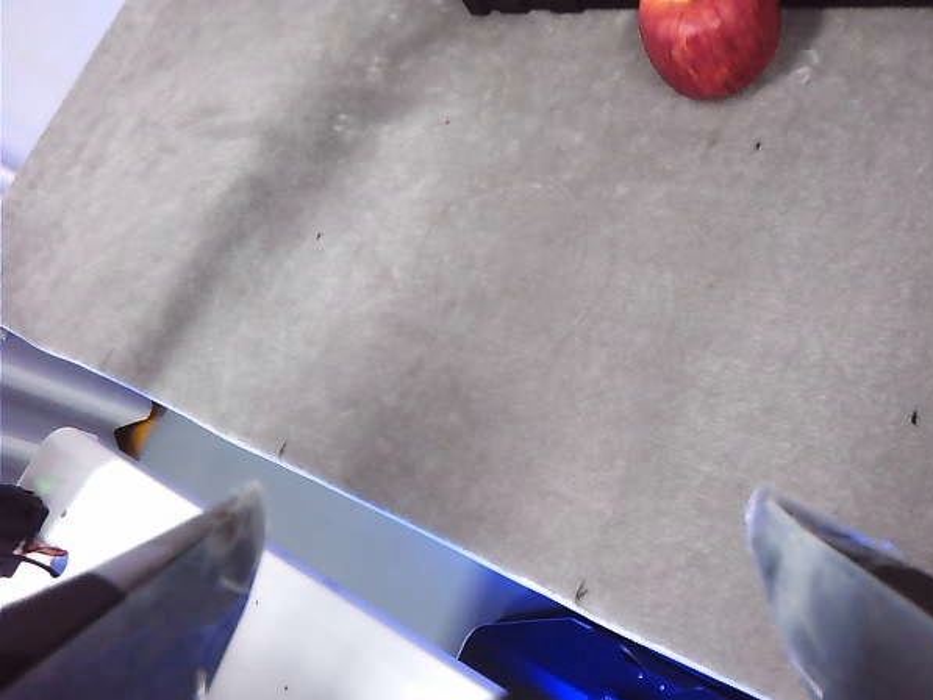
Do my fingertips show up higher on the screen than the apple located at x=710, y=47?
Nope.

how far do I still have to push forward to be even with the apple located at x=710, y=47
10.5 inches.

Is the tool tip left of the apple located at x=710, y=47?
Yep.

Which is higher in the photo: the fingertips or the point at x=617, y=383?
The point at x=617, y=383.

